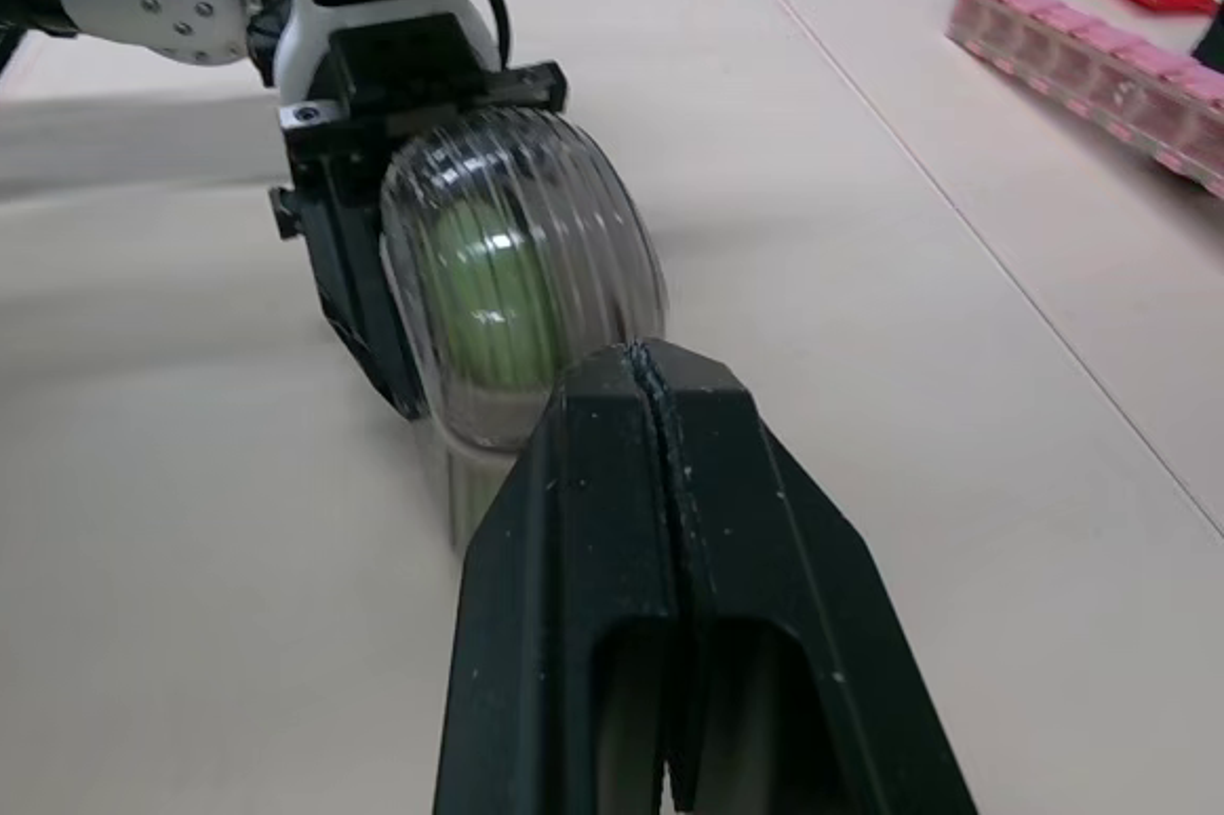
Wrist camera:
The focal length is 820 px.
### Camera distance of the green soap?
13.3 centimetres

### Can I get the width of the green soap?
1.9 centimetres

